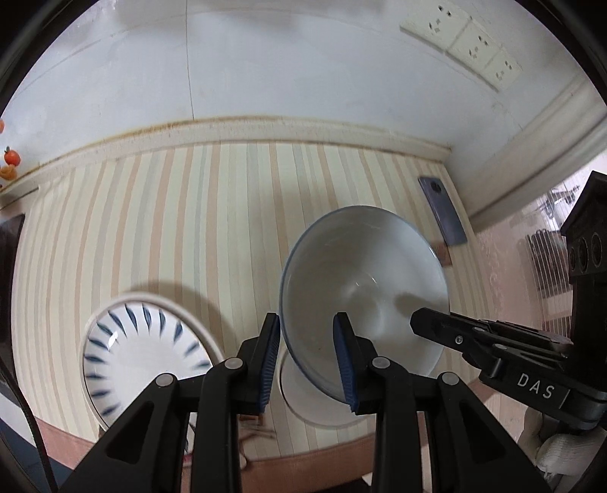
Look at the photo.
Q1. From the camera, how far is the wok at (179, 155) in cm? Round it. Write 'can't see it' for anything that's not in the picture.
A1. can't see it

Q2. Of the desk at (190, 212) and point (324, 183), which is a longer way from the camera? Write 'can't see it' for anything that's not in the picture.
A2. point (324, 183)

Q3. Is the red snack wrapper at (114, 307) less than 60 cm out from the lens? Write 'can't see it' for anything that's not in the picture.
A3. can't see it

